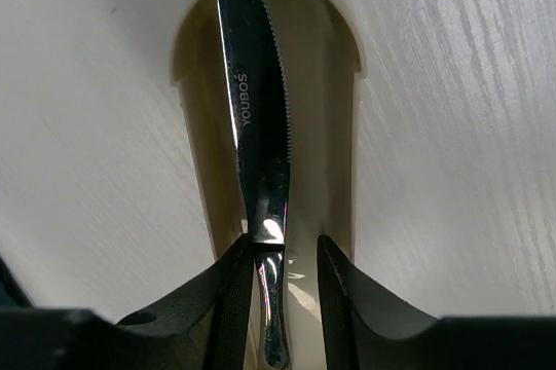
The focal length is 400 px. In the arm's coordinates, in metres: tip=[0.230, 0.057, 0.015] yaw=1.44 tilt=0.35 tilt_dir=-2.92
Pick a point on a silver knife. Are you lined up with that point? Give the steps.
Silver knife: pixel (251, 53)
Spot straight below the gripper: (282, 246)
Error right in the picture ≈ -0.008 m
Error up in the picture ≈ 0.070 m
Picture right, in the arm's axes = (cos(yaw), sin(yaw)) = (cos(1.44), sin(1.44)) = (0.130, 0.991)
Picture up, in the arm's axes = (-sin(yaw), cos(yaw)) = (-0.991, 0.130)
Move = error right × picture right + error up × picture up = -0.008 × (0.130, 0.991) + 0.070 × (-0.991, 0.130) = (-0.070, 0.001) m
Target = tip + move = (0.230, 0.057) + (-0.070, 0.001) = (0.160, 0.058) m
Length of the move = √((-0.070)² + 0.001²) = 0.070 m
Lined up (within 0.02 m)? 0.070 ≥ 0.02, so no
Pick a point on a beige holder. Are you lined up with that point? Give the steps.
Beige holder: pixel (320, 46)
Spot straight below the gripper: (282, 246)
Error right in the picture ≈ 0.010 m
Error up in the picture ≈ 0.070 m
Picture right, in the arm's axes = (cos(yaw), sin(yaw)) = (cos(1.44), sin(1.44)) = (0.130, 0.991)
Picture up, in the arm's axes = (-sin(yaw), cos(yaw)) = (-0.991, 0.130)
Move = error right × picture right + error up × picture up = 0.010 × (0.130, 0.991) + 0.070 × (-0.991, 0.130) = (-0.068, 0.019) m
Target = tip + move = (0.230, 0.057) + (-0.068, 0.019) = (0.162, 0.076) m
Length of the move = √((-0.068)² + 0.019²) = 0.071 m
Lined up (within 0.02 m)? 0.071 ≥ 0.02, so no
